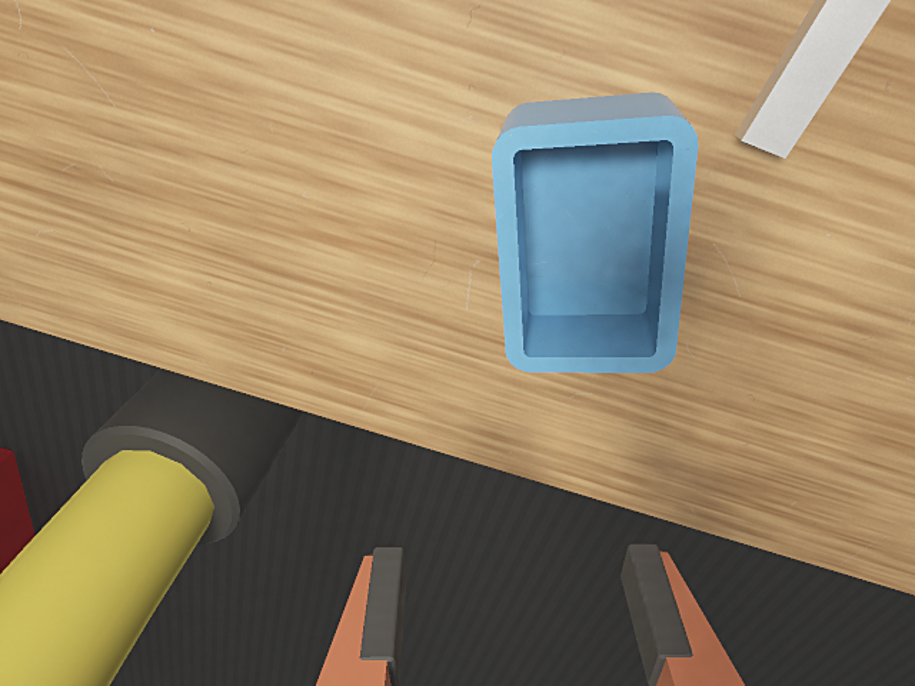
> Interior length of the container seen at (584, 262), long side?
7.4 centimeters
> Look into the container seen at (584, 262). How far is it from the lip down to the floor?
3.1 centimeters
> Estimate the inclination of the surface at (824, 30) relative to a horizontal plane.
0°
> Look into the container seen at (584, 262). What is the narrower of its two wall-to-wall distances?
4.6 centimeters
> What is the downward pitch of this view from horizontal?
56°
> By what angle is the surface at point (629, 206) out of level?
0°
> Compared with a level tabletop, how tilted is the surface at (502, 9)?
0°
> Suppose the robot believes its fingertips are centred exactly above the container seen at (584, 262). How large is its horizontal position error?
2.7 centimeters
